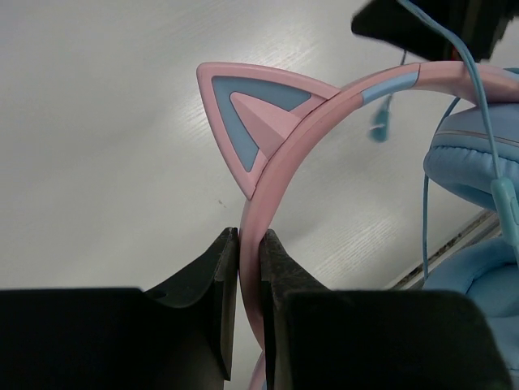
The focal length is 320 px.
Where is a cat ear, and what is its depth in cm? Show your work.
Location: (255, 105)
Edge pixels: (200, 66), (286, 138)
Size in pixels = sqrt((286 - 200)**2 + (138 - 66)**2) = 112 px
Physical size ~ 4.0 cm
Distance = focal length * physical size / size in pixels = 320 * 4.0 / 112 = 11.4 cm
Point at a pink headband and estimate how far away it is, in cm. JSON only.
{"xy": [285, 136], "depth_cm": 11.9}
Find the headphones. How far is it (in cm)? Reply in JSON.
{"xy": [269, 115], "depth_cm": 11.7}
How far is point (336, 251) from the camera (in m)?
0.361
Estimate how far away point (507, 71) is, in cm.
12.2
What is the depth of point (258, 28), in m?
0.350
